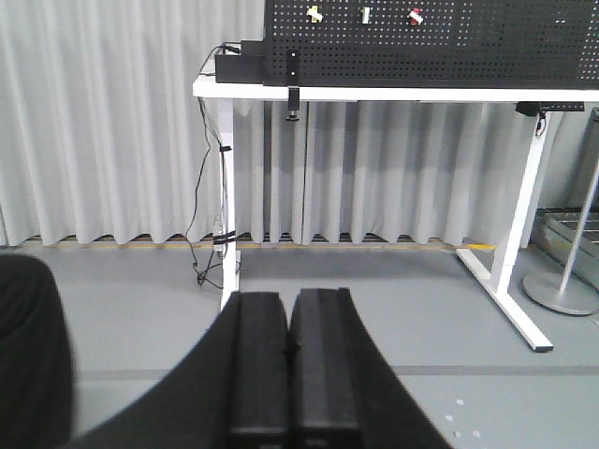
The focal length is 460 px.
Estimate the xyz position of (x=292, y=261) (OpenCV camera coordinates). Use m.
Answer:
(0.016, 0.253, 2.053)

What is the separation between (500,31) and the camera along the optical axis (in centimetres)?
118.9

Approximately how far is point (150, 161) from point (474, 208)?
4.890 feet

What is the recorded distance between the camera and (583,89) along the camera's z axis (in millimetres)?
1271

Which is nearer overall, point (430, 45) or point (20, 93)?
point (430, 45)

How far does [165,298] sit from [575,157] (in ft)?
6.560

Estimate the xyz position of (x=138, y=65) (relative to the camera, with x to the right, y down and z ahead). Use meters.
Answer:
(-0.593, -0.551, 1.828)

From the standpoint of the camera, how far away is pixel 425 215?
2.132 meters

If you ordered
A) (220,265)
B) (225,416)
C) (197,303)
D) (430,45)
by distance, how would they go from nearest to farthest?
(225,416), (430,45), (197,303), (220,265)

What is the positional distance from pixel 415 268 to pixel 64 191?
1590mm

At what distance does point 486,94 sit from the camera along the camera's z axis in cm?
123.2

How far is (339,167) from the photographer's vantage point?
2.020 m

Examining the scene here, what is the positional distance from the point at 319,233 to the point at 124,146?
0.955 meters

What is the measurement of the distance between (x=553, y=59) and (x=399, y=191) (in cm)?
93.6

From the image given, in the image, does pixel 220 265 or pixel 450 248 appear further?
pixel 450 248

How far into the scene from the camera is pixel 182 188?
2.049m

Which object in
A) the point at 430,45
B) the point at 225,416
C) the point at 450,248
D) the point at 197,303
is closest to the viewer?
the point at 225,416

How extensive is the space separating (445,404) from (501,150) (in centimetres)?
119.4

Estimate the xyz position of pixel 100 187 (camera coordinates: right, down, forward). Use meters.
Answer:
(-0.837, -0.076, 2.064)

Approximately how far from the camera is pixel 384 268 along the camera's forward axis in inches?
79.28

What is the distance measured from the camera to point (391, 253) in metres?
2.148

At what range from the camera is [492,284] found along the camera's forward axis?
6.022 feet

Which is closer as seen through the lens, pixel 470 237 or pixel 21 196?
pixel 21 196
